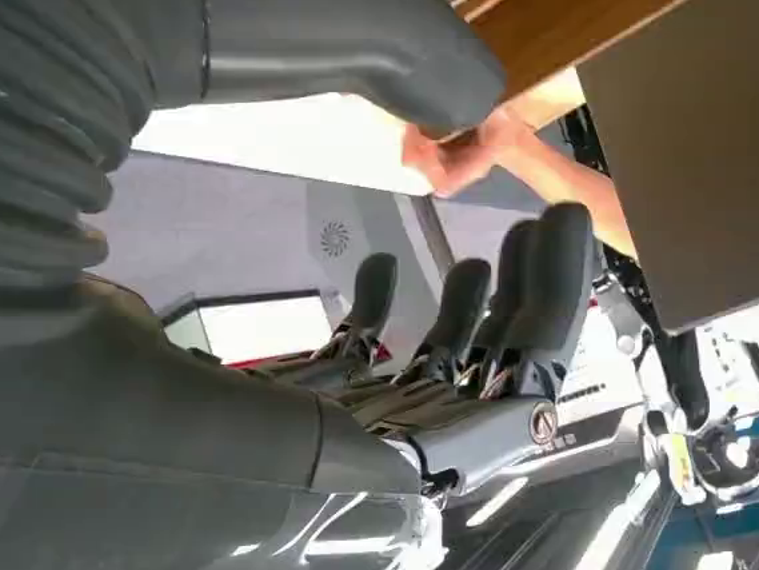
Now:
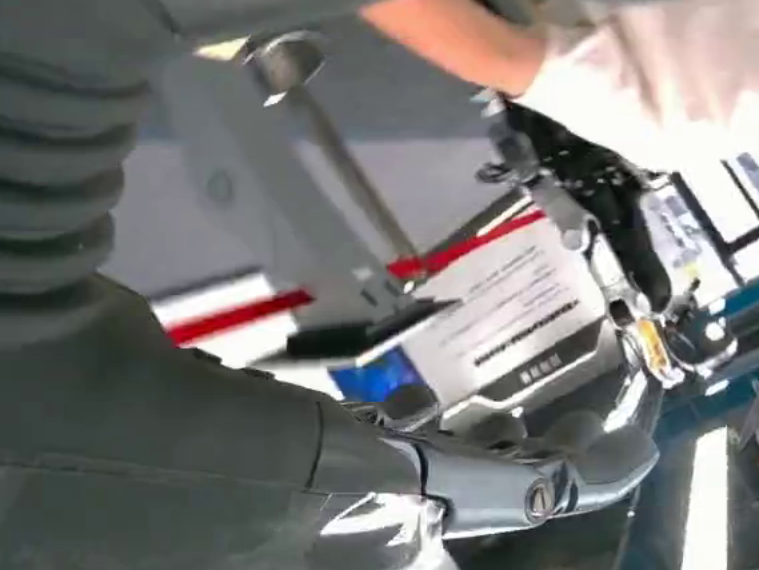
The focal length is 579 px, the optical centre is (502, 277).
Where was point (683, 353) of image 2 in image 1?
[708, 473]
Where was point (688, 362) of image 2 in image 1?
[711, 484]
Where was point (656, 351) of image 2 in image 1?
[683, 466]
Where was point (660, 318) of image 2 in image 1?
[693, 435]
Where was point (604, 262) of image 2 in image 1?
[652, 372]
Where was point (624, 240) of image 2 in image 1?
[673, 354]
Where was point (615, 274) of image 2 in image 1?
[659, 385]
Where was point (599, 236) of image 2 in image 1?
[651, 347]
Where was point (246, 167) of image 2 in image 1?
[359, 226]
